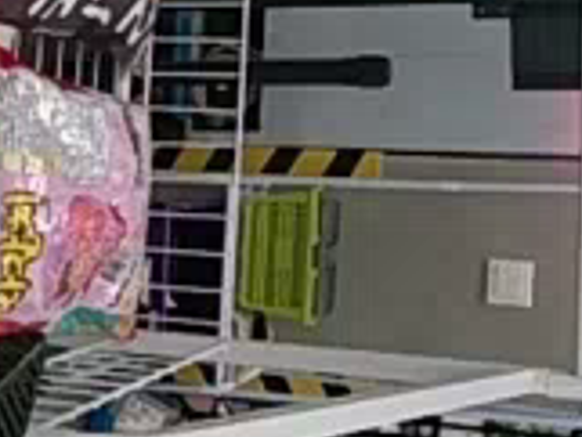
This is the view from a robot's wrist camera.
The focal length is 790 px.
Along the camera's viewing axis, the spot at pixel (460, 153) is 2.22 m out.
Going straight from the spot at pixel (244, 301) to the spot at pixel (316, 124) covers 0.59 m.
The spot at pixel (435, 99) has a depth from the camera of 2.22 m.
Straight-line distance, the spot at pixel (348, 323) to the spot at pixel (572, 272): 0.64 m.
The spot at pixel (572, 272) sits 2.11 m from the camera.
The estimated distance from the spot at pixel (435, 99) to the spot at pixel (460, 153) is 0.17 m.
